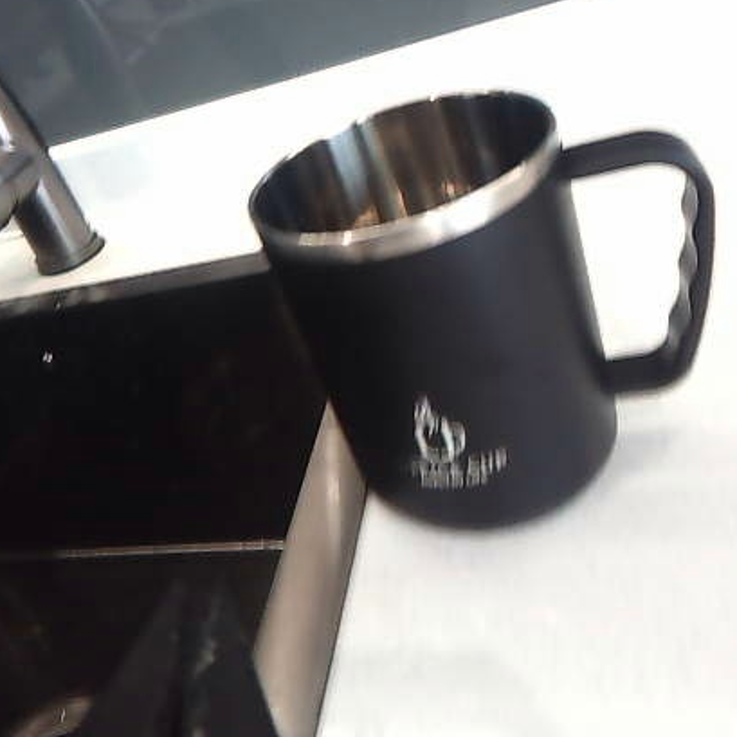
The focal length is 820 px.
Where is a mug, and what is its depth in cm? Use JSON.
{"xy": [458, 325], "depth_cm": 19.9}
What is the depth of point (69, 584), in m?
0.585
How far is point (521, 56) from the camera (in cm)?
46.1
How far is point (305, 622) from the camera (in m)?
0.233
